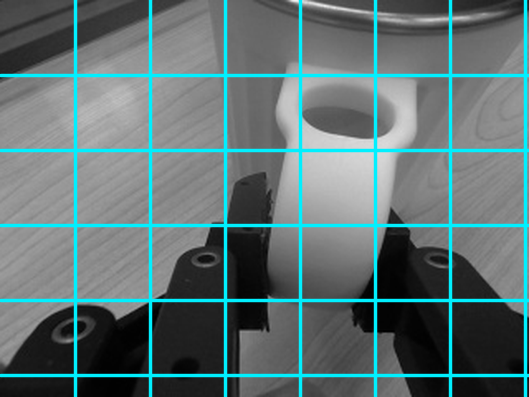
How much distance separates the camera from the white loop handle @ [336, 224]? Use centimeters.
7.0 cm

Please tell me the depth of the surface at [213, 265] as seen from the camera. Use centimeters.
7.2 cm

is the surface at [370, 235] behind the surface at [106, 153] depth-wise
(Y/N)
N

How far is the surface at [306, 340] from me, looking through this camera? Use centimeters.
13.3 cm

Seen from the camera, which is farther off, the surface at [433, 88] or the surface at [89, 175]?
the surface at [89, 175]

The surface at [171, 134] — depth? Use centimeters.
18.4 cm

